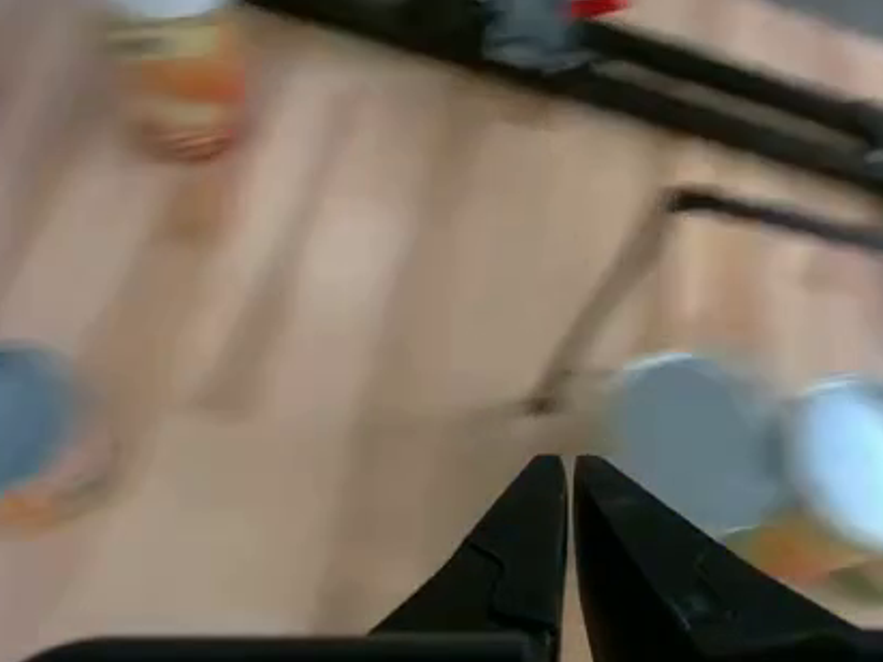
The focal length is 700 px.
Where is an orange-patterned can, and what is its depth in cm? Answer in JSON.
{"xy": [172, 26], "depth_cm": 31.5}
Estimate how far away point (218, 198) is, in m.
0.390
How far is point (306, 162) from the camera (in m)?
0.415
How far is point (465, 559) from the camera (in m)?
0.072
